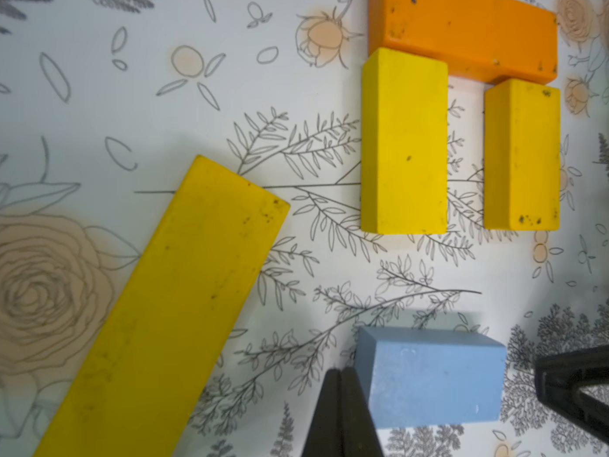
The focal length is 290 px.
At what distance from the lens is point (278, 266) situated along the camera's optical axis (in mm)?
106

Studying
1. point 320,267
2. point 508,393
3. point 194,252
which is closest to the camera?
point 194,252

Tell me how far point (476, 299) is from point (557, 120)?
82 millimetres

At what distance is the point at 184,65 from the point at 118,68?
18mm

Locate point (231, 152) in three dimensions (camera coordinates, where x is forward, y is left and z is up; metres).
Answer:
(0.101, 0.024, 0.024)

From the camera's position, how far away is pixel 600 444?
14.9cm

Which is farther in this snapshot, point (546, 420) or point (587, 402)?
point (546, 420)

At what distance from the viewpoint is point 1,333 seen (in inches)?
3.53

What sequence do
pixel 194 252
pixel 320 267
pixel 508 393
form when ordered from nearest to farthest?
pixel 194 252 → pixel 320 267 → pixel 508 393

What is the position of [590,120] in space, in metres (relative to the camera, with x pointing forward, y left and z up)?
(0.141, -0.154, 0.054)

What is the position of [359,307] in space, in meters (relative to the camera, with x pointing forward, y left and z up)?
(0.114, -0.022, -0.028)

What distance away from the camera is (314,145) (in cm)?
10.7

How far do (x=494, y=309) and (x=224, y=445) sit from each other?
120 mm

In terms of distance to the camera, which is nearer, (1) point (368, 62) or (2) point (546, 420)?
(1) point (368, 62)

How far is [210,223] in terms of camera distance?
0.087 metres

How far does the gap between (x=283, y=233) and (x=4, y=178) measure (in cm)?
7.7

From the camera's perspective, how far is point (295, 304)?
0.108m

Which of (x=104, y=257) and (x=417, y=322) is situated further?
(x=417, y=322)

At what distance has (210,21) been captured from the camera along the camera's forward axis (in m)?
0.098

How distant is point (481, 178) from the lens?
0.411 ft

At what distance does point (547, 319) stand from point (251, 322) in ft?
0.471

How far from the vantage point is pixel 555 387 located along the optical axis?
0.117 m

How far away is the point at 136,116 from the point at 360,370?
0.356ft
